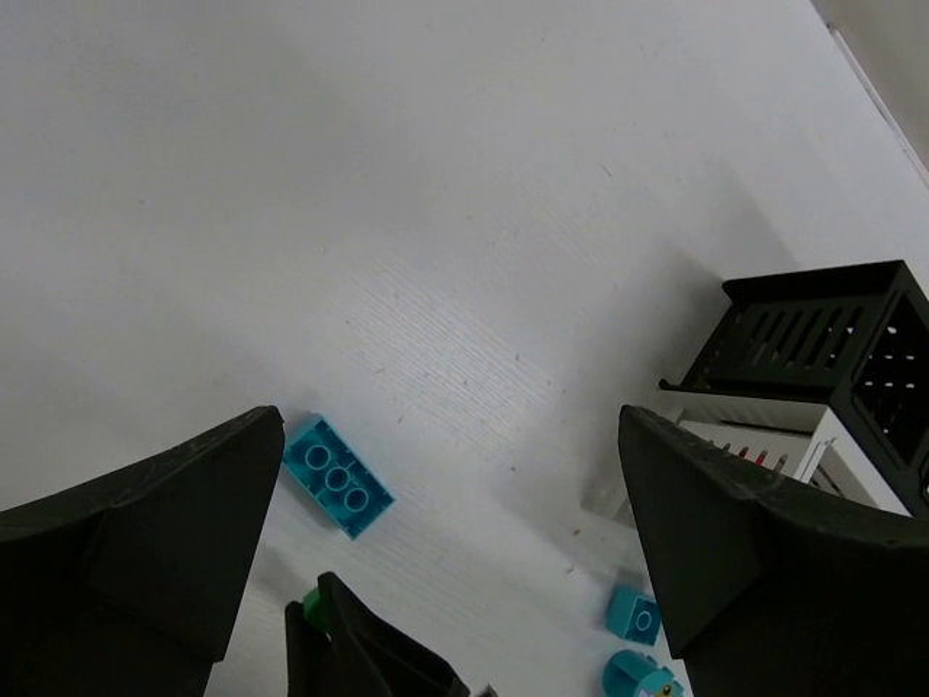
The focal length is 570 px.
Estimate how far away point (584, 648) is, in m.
0.394
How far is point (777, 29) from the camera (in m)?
0.467
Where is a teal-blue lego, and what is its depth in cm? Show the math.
Position in the image: (334, 475)
Opposite edges: (296, 434), (373, 519)
Size in pixels = sqrt((373 - 296)^2 + (519 - 434)^2) = 115 px
Real size: about 6.3 cm
Distance from the camera = focal length * real size / size in pixels = 570 * 6.3 / 115 = 31.2 cm
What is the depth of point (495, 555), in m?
0.363
